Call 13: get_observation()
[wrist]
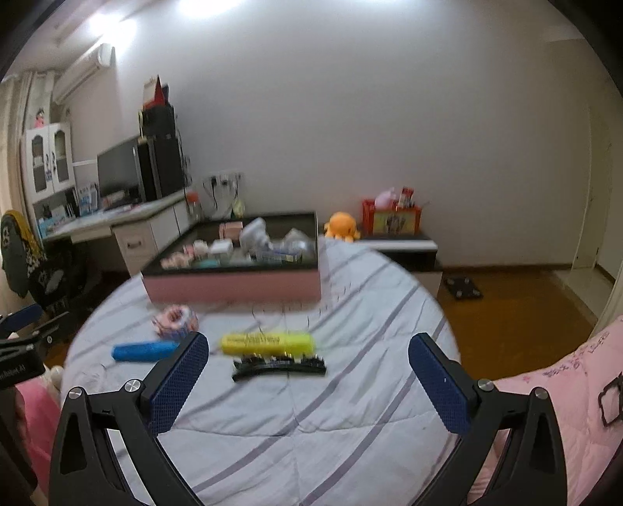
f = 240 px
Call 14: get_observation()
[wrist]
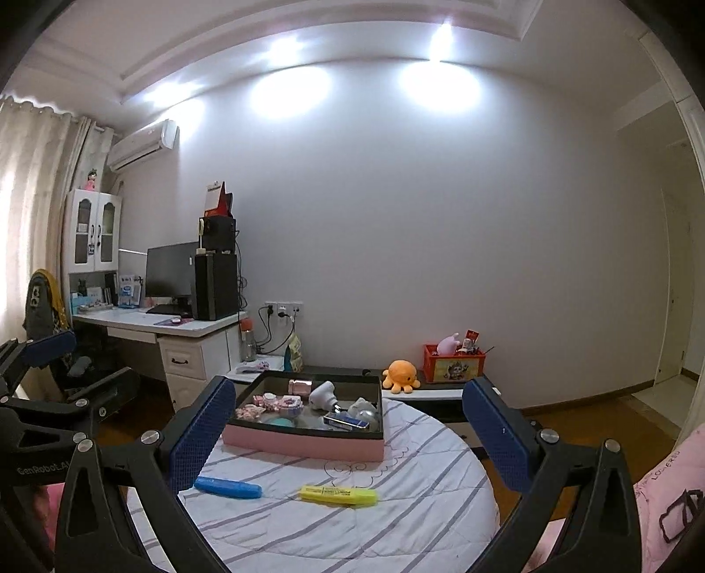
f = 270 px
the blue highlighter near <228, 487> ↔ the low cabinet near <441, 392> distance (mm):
1169
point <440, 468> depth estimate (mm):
343
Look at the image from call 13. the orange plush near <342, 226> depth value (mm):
1216
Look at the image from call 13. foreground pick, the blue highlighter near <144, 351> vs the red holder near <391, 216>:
blue highlighter
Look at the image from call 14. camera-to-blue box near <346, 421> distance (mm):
423
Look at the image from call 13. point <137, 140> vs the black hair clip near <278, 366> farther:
point <137, 140>
